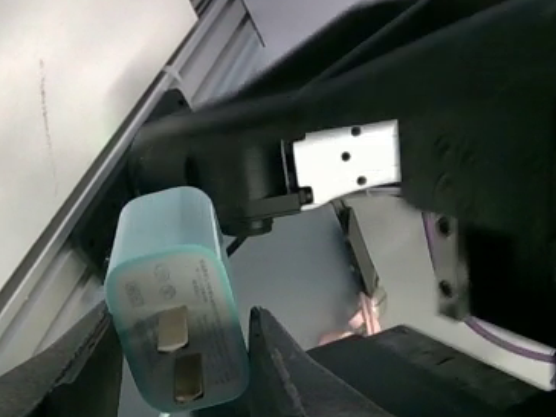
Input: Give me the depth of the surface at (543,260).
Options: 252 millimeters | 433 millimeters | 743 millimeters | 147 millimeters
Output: 147 millimeters
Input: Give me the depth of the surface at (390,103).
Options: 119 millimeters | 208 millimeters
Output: 119 millimeters
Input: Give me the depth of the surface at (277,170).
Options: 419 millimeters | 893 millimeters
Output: 419 millimeters
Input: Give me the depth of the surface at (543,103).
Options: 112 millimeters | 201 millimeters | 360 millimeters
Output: 112 millimeters
